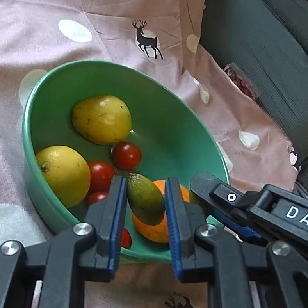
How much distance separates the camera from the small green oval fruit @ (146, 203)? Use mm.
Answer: 123
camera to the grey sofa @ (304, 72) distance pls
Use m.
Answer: 0.625
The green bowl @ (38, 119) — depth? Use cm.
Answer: 17.9
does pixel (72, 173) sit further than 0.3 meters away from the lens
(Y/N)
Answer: N
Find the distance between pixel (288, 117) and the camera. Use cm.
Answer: 61.1
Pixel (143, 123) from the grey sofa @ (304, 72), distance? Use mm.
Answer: 637
